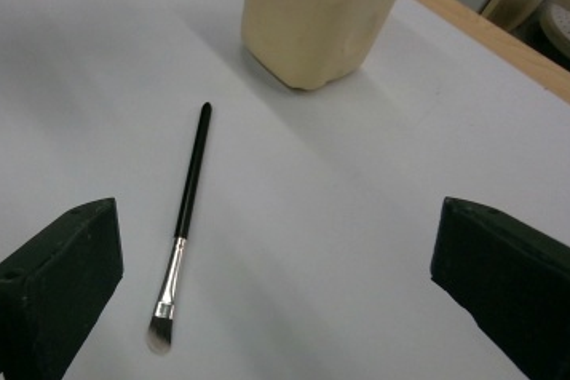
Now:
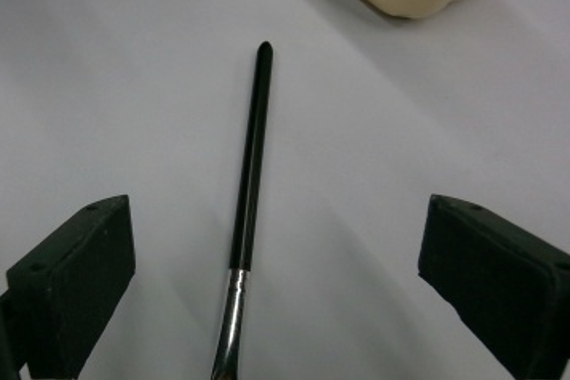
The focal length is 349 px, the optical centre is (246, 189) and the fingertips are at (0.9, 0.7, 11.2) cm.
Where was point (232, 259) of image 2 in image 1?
[175, 231]
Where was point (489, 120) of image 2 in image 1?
[354, 156]
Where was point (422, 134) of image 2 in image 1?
[309, 165]
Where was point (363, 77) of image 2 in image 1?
[271, 127]
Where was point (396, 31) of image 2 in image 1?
[296, 97]
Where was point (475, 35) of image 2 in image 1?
[348, 101]
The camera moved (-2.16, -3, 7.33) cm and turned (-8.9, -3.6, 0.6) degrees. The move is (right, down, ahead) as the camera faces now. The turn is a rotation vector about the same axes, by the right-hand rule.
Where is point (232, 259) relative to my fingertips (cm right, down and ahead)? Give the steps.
Same point in image 1: (175, 231)
Lens distortion: small
Corrected for the turn = (175, 231) rotated by (8.9, 3.6, -0.6) degrees = (198, 177)
Shift in y = 177 - 259 = -82 px
Pixels from centre = 177 - 189 = -12 px
Depth = (focal length × move down - pixels from centre × move ahead) / shift = (349 × (-3) - (-12) × 7.33) / (-82) = (-1047 - (-87.96)) / (-82) = -959.04 / (-82) = 11.7 cm
Right of the camera = (x - centre x) × depth / focal length = (232 - 246) × 11.7 / 349 = -0.5 cm
Down from the camera = (y - centre y) × depth / focal length = (259 - 189) × 11.7 / 349 = 2.3 cm
From the fingertips = (right, down, depth) - fingertips = (-0.5, 2.3, 11.7) - (0.9, 0.7, 11.2) = (-1.4, 1.6, 0.5) cm
Between the fingers? maybe
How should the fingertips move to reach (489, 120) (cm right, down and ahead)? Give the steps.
Same point in image 1: (354, 156)
Lens distortion: small
Corrected for the turn = (354, 156) rotated by (8.9, 3.6, -0.6) degrees = (381, 97)
Shift in x = 381 - 489 = -108 px
Pixels from centre = 381 - 246 = 135 px
Depth = (focal length × move right - pixels from centre × move ahead) / shift = (349 × (-2.16) - 135 × 7.33) / (-108) = (-753.84 - 989.55) / (-108) = -1743.39 / (-108) = 16.1 cm
Right of the camera = (x - centre x) × depth / focal length = (489 - 246) × 16.1 / 349 = 11.2 cm
Down from the camera = (y - centre y) × depth / focal length = (120 - 189) × 16.1 / 349 = -3.2 cm
From the fingertips = (right, down, depth) - fingertips = (11.2, -3.2, 16.1) - (0.9, 0.7, 11.2) = (10.3, -3.9, 4.9) cm
Between the fingers? no
